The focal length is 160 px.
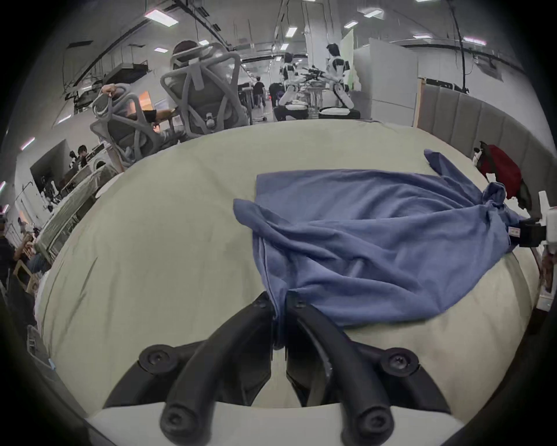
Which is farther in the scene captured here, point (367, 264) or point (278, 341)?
point (367, 264)

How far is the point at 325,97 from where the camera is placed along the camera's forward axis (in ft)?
8.690

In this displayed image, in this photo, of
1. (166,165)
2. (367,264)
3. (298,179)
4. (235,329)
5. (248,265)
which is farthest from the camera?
(166,165)

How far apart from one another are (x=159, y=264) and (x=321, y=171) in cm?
31.0

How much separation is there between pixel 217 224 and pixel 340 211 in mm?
177

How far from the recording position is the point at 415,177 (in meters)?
0.250

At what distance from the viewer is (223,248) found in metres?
0.203

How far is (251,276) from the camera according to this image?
171 mm

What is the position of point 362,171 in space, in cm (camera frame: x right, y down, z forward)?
(16.1, -10.1, 28.3)

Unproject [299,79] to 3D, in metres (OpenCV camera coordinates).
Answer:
(0.401, -2.830, 2.404)

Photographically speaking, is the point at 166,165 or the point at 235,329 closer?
the point at 235,329

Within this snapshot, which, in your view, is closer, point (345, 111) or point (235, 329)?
point (235, 329)

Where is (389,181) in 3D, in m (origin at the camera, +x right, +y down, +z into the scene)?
(0.212, -0.082, 0.265)

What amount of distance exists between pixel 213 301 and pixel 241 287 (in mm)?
35

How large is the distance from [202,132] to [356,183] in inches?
44.62

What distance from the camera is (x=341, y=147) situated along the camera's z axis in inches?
16.53

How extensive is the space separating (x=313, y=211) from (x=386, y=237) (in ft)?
0.336

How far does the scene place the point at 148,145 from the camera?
3.165 ft

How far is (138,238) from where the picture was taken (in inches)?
9.17

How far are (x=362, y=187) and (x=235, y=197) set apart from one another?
221 millimetres

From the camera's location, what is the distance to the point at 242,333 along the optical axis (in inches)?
2.58

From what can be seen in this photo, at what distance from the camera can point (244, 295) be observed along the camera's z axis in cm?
15.6

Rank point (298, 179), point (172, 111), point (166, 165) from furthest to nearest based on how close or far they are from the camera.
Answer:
1. point (172, 111)
2. point (166, 165)
3. point (298, 179)
